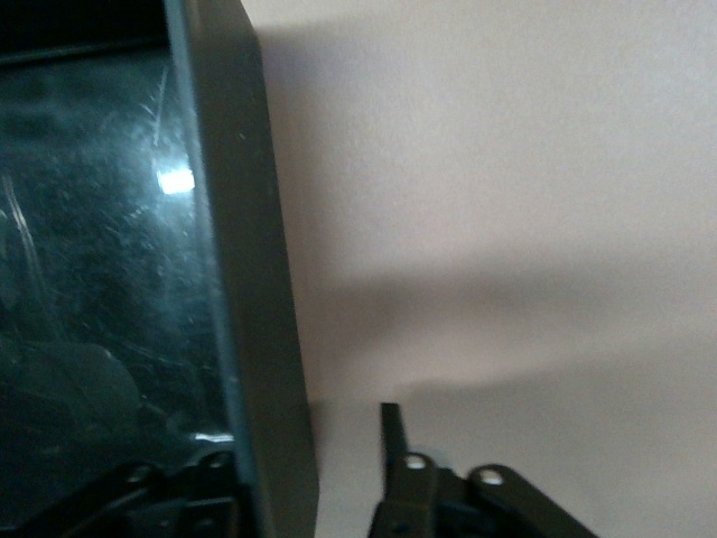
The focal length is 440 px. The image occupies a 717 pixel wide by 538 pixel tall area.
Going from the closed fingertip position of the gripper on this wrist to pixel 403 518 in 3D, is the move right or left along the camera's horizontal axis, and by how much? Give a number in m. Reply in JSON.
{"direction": "right", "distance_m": 0.020}

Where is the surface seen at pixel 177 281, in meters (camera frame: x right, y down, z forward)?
(-0.084, 0.005, 0.197)

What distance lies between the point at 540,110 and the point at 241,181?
0.431ft

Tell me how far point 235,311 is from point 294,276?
10.0cm

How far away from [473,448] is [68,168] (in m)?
0.223

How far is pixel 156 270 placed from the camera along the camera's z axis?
0.197 metres

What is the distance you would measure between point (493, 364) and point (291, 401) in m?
0.091

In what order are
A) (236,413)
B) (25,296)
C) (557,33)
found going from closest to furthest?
(236,413) < (557,33) < (25,296)

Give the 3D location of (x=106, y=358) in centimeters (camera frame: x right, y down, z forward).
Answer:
(-12.0, 4.1, 20.2)

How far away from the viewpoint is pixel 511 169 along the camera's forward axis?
183mm

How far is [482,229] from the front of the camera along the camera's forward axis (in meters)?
0.186

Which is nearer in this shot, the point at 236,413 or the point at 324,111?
the point at 236,413

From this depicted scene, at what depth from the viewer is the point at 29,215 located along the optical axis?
0.651 ft

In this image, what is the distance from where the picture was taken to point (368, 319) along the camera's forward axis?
0.193m

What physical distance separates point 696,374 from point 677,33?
142mm

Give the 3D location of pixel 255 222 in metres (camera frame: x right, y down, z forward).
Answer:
(-0.032, -0.015, 0.132)

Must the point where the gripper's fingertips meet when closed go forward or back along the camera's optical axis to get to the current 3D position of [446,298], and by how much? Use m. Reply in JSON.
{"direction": "forward", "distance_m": 0.026}

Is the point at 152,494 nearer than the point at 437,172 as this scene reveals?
Yes

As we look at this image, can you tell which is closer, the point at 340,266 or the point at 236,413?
the point at 236,413

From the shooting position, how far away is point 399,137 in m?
0.186

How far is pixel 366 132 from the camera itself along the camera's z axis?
0.187 metres

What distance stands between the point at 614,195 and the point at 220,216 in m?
0.164

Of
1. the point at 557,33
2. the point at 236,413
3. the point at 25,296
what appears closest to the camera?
the point at 236,413

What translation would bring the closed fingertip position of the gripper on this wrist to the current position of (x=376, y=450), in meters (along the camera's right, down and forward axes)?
(0.018, 0.022, 0.034)

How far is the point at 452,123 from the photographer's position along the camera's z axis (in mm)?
184

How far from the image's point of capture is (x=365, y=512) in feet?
0.660

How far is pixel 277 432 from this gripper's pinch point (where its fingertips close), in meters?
0.043
